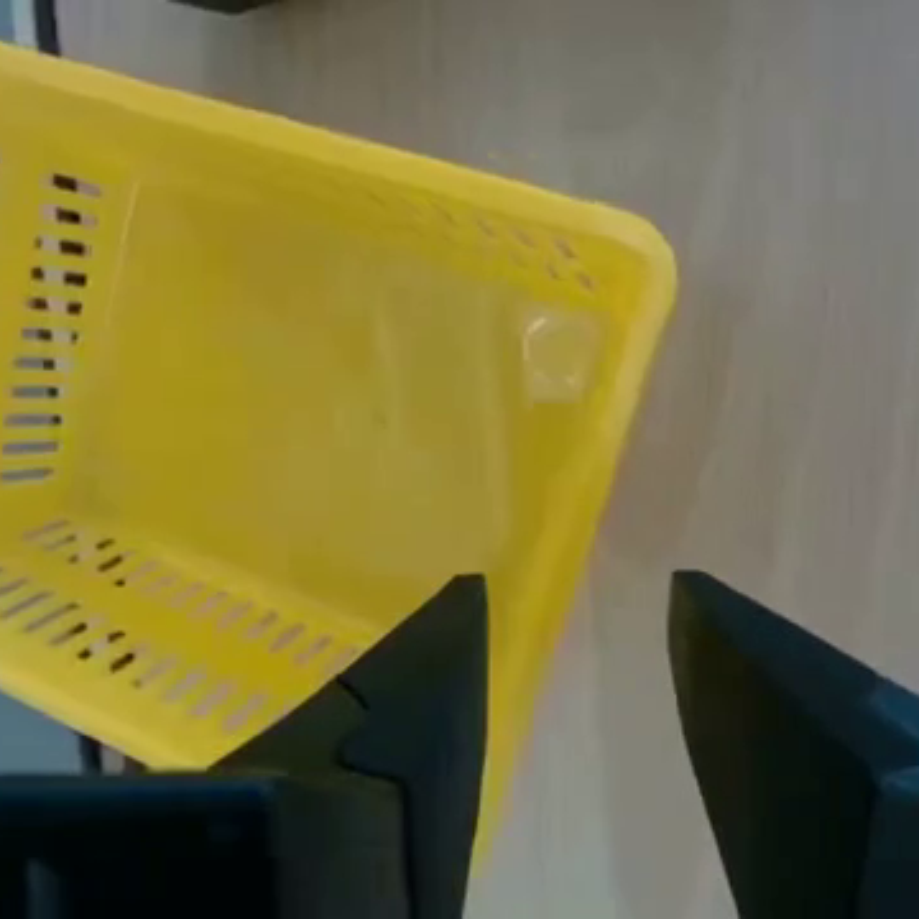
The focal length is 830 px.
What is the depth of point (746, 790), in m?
0.081
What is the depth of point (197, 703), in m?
0.163
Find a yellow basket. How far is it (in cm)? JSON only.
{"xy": [233, 353], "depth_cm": 20.5}
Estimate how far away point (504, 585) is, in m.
0.187
